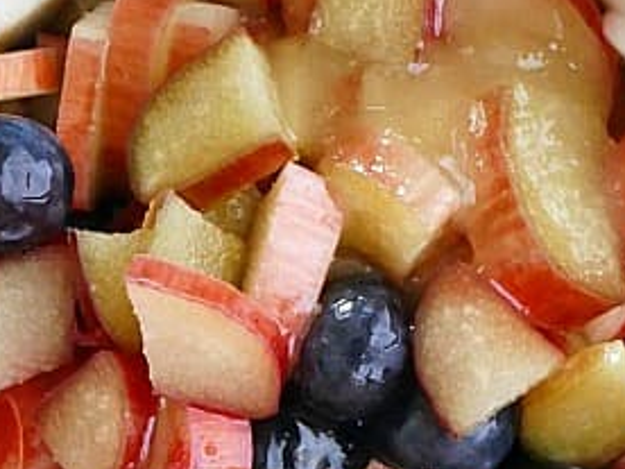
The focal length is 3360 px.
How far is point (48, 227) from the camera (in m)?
0.374
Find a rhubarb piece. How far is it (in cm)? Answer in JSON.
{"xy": [544, 207], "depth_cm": 37.3}
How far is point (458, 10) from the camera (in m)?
0.386
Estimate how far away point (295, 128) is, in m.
0.380
